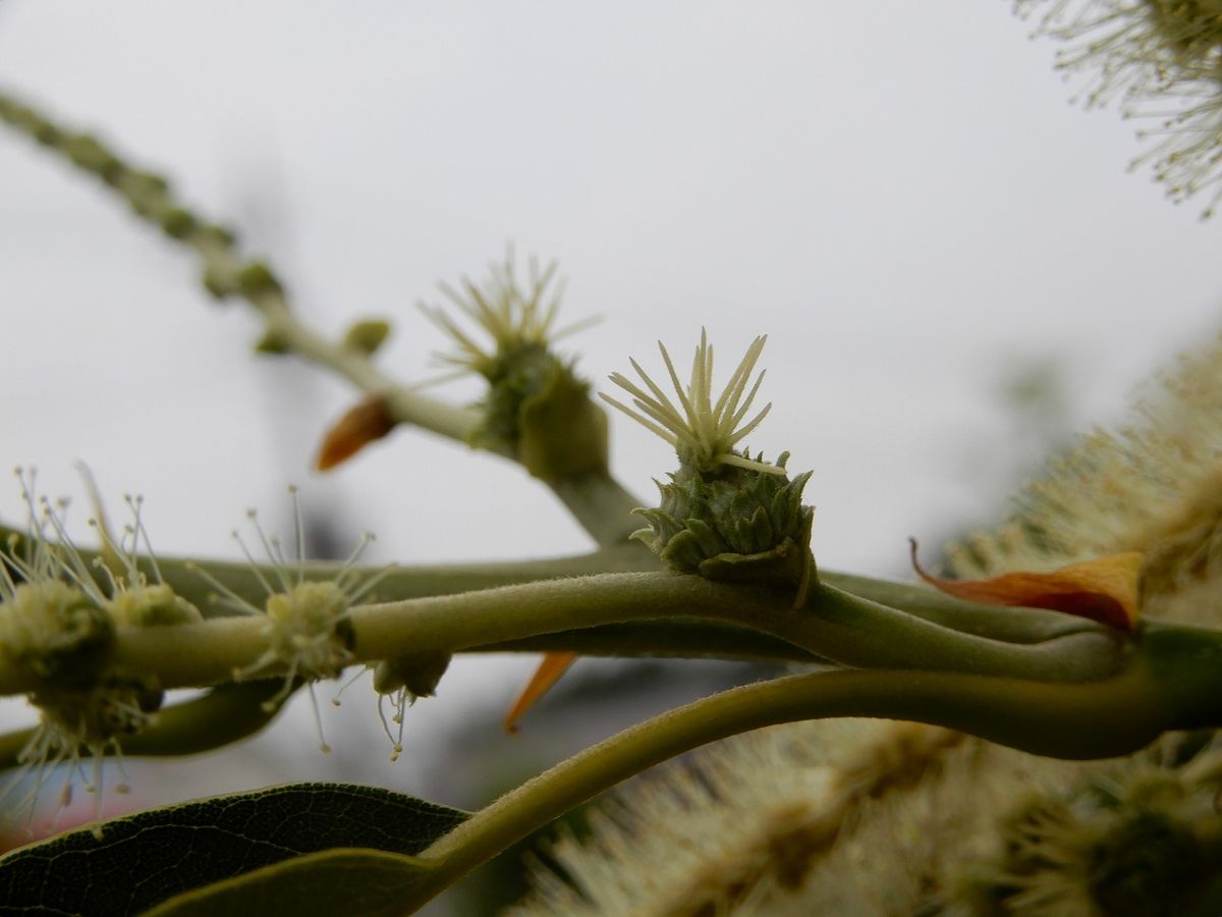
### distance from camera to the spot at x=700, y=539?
Maybe 10.6 centimeters.

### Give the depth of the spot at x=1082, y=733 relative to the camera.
11.7 centimeters, roughly.

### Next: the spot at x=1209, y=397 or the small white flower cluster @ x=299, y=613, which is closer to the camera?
That's the small white flower cluster @ x=299, y=613.

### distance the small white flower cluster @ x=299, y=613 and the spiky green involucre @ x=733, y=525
Around 2.3 centimeters, point to point.

